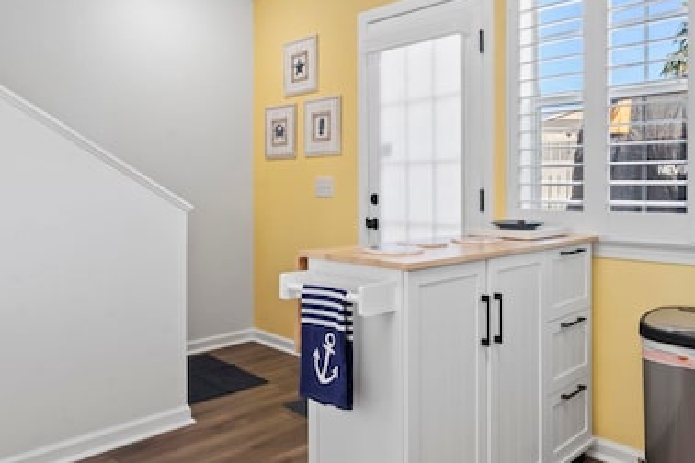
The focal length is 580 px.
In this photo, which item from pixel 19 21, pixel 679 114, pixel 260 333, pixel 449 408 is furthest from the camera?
pixel 260 333

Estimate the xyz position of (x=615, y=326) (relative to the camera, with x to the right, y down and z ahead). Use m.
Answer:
(1.22, 0.43, 2.52)

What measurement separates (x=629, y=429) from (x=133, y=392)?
240 cm

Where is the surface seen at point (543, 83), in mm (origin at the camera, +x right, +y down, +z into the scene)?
(953, -719, 2667)

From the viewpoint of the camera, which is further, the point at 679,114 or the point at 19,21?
the point at 19,21

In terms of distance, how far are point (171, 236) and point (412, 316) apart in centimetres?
187

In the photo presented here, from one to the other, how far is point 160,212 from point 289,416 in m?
1.30

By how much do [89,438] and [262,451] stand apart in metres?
0.82

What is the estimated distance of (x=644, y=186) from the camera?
2355 millimetres

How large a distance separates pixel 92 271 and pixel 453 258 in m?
1.92

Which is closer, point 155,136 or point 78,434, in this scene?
point 78,434

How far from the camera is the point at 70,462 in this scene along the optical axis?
2.88 meters

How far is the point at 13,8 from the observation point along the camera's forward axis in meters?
3.69

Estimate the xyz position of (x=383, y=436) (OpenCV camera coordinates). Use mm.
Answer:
(119, 631, 1824)

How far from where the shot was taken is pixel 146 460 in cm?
286

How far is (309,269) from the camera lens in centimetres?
202

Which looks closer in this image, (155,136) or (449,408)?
(449,408)

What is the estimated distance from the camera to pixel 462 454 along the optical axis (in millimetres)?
1925

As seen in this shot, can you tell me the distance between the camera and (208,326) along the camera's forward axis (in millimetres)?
4561

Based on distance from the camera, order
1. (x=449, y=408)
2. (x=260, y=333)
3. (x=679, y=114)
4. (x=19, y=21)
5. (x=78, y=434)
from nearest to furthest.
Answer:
(x=449, y=408)
(x=679, y=114)
(x=78, y=434)
(x=19, y=21)
(x=260, y=333)

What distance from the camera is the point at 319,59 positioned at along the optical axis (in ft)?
13.2

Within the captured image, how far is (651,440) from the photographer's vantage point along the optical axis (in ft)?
6.91

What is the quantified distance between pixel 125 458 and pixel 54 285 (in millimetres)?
871
